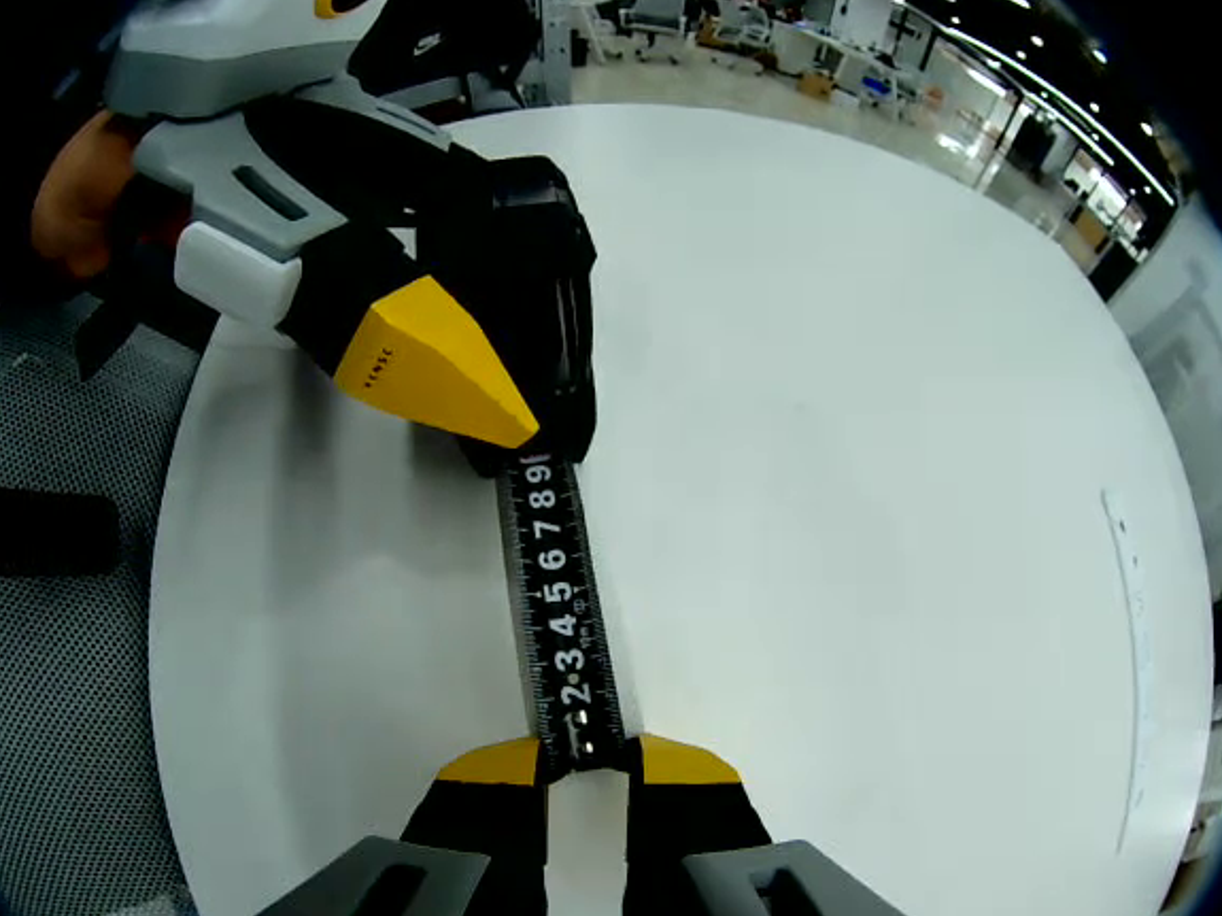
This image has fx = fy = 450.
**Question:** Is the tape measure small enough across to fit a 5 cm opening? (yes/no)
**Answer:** yes

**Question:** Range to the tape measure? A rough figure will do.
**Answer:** Roughly 12 cm.

